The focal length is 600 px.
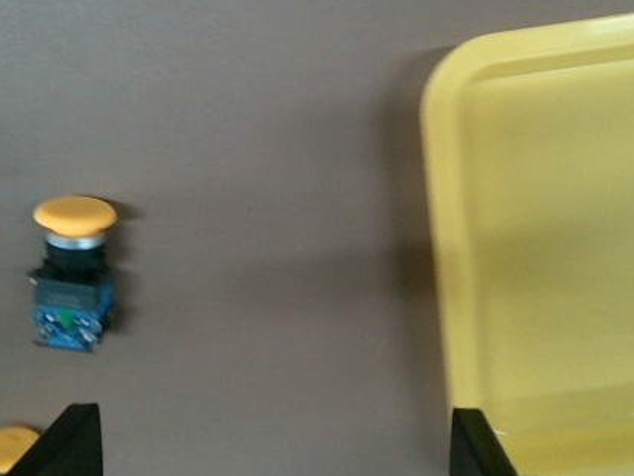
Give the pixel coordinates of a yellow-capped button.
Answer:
(74,273)

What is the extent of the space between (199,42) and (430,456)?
28.2cm

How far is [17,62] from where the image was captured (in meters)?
0.30

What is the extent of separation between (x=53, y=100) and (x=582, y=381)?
0.34 meters

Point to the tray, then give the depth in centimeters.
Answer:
(627,250), 33.6 centimeters

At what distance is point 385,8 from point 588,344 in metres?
0.23

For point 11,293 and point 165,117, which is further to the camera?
point 11,293

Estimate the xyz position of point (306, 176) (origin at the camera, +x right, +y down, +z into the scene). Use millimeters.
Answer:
(-5, -34, 323)

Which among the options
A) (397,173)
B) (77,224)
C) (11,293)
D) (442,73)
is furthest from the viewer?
(11,293)

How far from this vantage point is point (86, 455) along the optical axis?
0.14 metres

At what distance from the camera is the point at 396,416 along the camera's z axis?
0.37m

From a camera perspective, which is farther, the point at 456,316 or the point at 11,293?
the point at 11,293

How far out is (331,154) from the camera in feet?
1.05

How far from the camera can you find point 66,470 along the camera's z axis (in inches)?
5.18

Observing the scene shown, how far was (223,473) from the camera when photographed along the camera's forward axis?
1.256ft

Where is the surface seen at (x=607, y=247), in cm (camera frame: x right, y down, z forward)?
(16.4, 0.5, 33.5)

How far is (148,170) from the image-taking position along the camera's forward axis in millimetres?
322

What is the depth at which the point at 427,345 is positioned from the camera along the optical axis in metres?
0.35

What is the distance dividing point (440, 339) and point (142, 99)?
216mm
